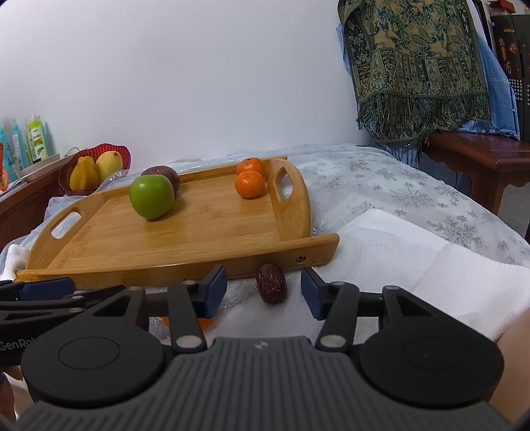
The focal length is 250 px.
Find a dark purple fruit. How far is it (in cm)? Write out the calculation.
Pixel: (269, 276)
Edge pixels: (268, 262), (274, 303)
Span in the image = √((274 - 268)² + (303 - 262)²) = 41 px
True span ≈ 3.0 cm
Depth = focal length · true span / span in the image = 250 · 3.0 / 41 = 18.3 cm
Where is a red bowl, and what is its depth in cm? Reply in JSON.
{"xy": [65, 181], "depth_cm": 48.8}
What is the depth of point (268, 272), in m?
0.17
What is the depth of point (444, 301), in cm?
13.1
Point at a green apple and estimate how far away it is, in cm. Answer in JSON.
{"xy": [151, 195], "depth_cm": 27.3}
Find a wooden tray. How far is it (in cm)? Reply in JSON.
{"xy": [212, 226], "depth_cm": 26.1}
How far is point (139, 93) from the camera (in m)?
0.66
